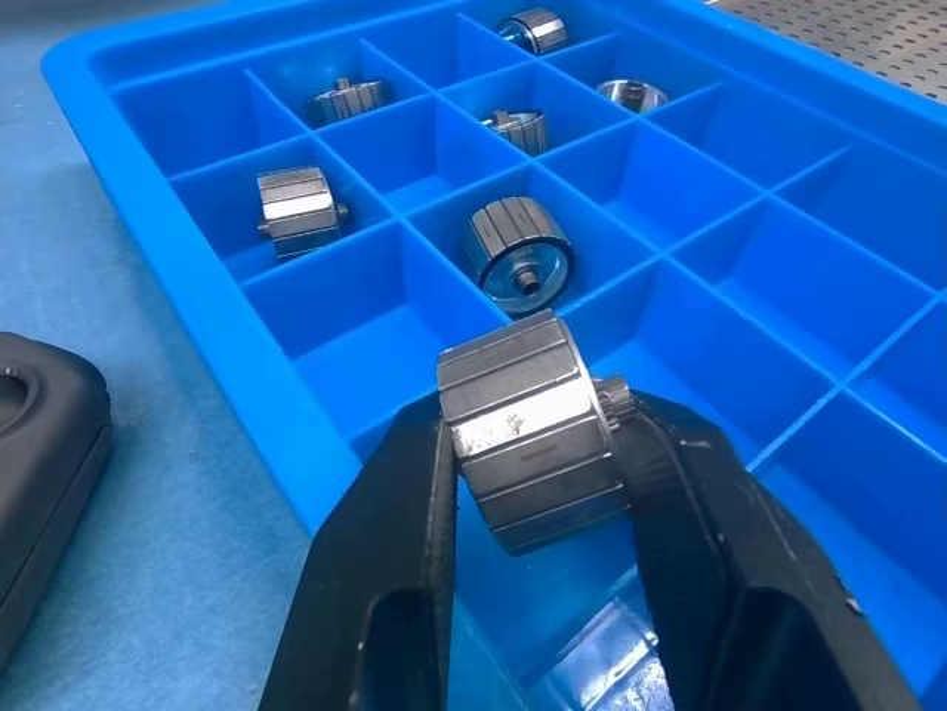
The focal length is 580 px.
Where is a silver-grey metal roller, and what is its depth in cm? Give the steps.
Position in the image: (521, 255)
Edge pixels: (477, 212), (558, 294)
Size in pixels = √((558 - 477)² + (294 - 212)²) = 115 px
True size ≈ 3.6 cm
Distance = focal length · true size / size in pixels = 580 · 3.6 / 115 = 18.2 cm
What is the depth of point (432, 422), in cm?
8.4
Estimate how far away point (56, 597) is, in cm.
13.1
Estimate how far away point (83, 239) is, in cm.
20.6
